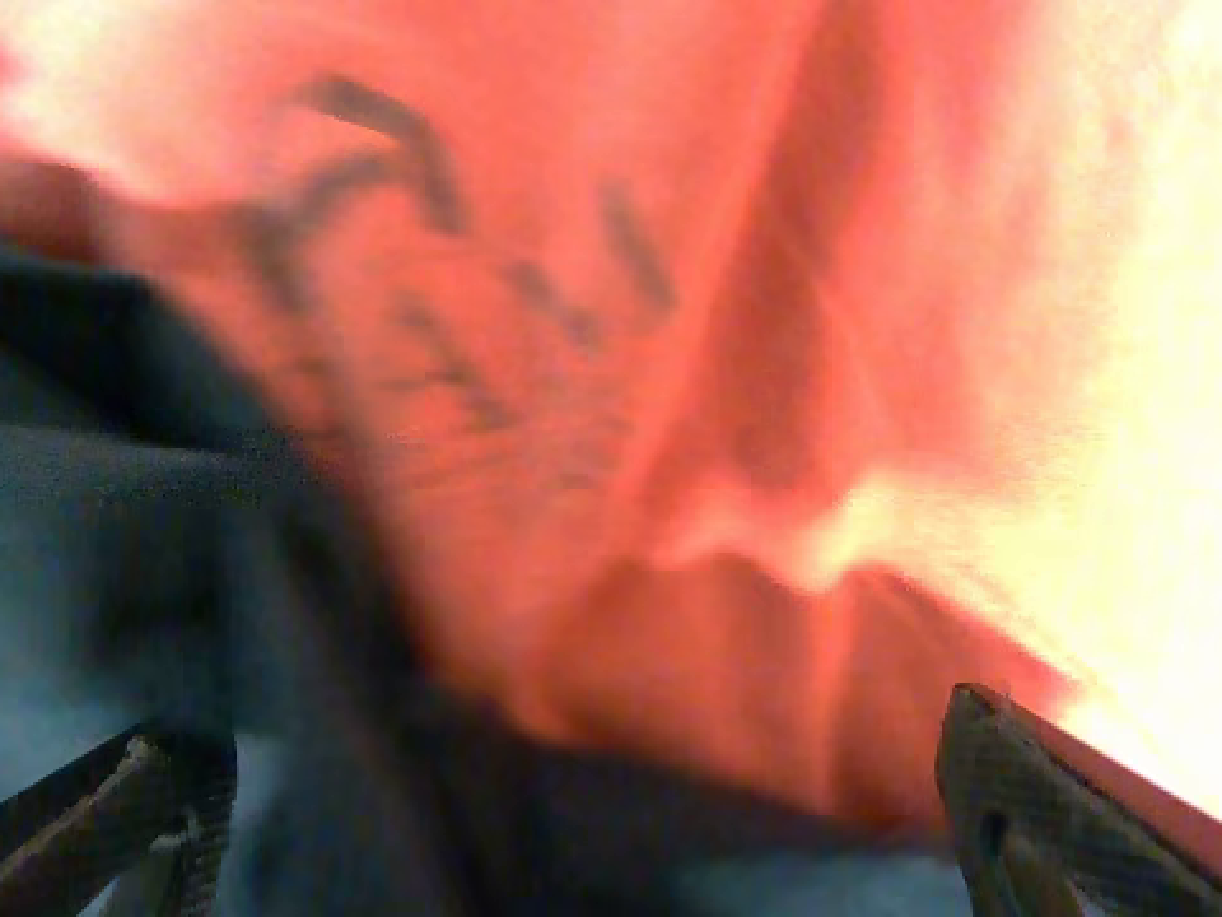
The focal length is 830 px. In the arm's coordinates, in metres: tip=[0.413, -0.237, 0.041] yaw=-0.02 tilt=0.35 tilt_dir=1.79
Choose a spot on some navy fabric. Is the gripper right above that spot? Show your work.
Navy fabric: at (70, 559)
Going straight down, the gripper lands at: (604, 640)
Gap right in the image: about -0.078 m
Gap up in the image: about 0.016 m
Image right, in the arm's axes = (cos(yaw), sin(yaw)) = (cos(-0.02), sin(-0.02)) = (1.000, -0.020)
Image up, in the arm's axes = (-sin(yaw), cos(yaw)) = (0.020, 1.000)
Move = gap right * image right + gap up * image up = -0.078 * (1.000, -0.020) + 0.016 * (0.020, 1.000) = (-0.078, 0.018) m
New position = tip + move = (0.413, -0.237) + (-0.078, 0.018) = (0.335, -0.219) m
Length of the move = sqrt((-0.078)^2 + 0.018^2) = 0.080 m
Lined up (within 0.02 m)? 0.080 >= 0.02, so no
